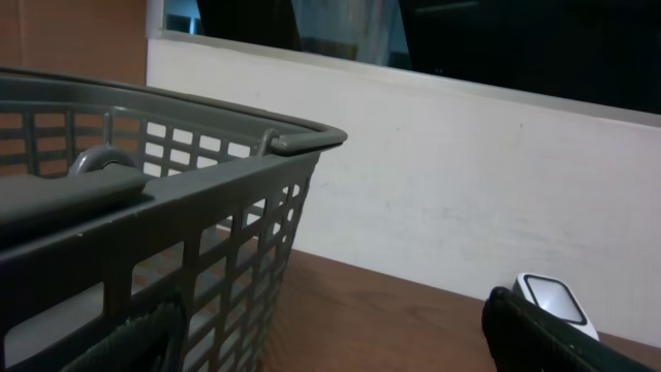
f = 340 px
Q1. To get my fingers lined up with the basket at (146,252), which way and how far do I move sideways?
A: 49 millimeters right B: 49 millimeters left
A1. B

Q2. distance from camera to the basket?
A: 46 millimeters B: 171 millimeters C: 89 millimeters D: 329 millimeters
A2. C

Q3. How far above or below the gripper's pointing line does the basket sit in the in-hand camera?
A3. 17 millimeters up

